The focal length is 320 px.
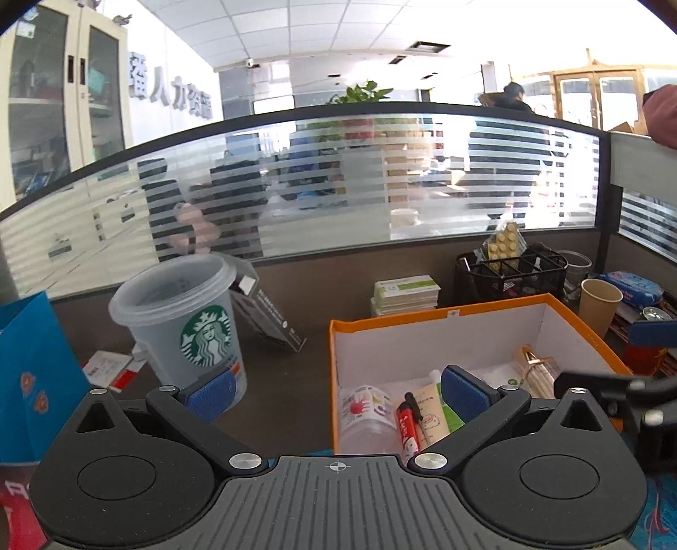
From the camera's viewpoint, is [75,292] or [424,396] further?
[75,292]

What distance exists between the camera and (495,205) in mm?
486

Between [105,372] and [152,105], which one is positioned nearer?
[105,372]

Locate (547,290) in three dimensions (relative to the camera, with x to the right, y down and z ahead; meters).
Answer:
(0.335, -0.003, 0.431)

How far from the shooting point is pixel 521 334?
0.371 m

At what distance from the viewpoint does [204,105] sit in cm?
318.7

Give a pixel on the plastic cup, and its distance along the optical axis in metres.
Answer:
(186, 322), 0.298 metres

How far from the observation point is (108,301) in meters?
0.469

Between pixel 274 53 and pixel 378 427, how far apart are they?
15.841 ft

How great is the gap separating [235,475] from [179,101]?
11.197ft

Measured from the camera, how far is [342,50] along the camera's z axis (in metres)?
3.682

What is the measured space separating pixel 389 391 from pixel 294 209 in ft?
0.950

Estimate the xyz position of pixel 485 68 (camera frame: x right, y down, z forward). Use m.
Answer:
(2.502, -3.832, 3.964)

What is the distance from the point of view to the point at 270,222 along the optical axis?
0.459 meters

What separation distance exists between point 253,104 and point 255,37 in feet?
4.380

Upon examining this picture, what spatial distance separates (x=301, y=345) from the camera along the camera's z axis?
1.581ft

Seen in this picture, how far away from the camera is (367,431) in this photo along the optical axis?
10.87 inches

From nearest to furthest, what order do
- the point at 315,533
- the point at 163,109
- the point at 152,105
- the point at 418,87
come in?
the point at 315,533 < the point at 152,105 < the point at 163,109 < the point at 418,87
